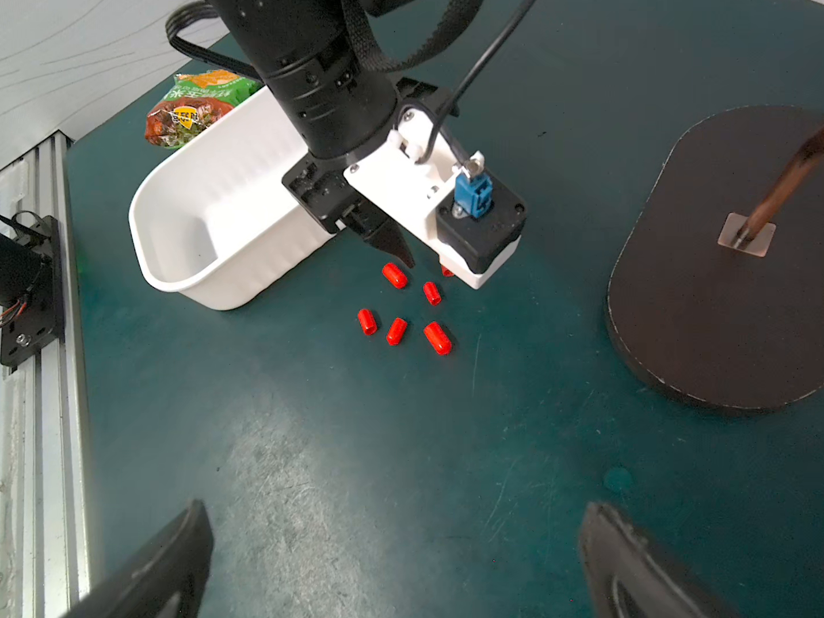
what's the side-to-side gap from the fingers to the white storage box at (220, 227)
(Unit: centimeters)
left by 19 cm
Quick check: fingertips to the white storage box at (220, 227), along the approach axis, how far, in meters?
0.36 m
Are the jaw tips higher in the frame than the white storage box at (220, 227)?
no
